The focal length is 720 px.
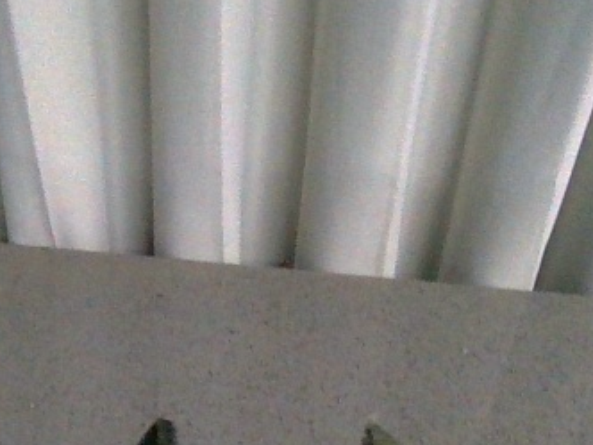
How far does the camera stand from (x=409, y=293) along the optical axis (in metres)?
0.637

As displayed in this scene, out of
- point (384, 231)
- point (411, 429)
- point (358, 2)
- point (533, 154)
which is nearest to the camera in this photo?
point (411, 429)

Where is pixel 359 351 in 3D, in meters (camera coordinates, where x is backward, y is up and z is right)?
(-0.551, -0.099, 0.048)

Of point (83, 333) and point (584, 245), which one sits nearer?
point (83, 333)

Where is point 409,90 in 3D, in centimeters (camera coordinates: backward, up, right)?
(-56.4, 9.8, 8.3)

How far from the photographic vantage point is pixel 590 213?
62.8 centimetres

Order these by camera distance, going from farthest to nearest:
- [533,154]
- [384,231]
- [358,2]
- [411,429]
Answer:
1. [384,231]
2. [533,154]
3. [358,2]
4. [411,429]

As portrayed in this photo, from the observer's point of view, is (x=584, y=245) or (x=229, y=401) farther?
(x=584, y=245)

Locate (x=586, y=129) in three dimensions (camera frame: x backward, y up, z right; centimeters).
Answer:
(-60.2, 7.1, 22.5)

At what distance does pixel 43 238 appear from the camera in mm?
643

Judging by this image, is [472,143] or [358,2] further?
[472,143]

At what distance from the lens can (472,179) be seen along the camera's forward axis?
2.045 ft

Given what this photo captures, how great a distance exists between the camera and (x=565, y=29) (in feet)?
1.724

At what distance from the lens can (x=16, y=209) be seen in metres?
0.622

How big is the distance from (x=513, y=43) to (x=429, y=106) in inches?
2.92

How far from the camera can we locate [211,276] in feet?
2.083

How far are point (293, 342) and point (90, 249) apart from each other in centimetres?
22.6

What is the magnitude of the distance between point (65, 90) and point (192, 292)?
19.6cm

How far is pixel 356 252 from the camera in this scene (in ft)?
2.097

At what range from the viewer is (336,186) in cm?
60.7

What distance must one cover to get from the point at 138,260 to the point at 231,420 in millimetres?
232

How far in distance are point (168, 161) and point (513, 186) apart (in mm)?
277

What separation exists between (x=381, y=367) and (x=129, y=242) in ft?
0.862
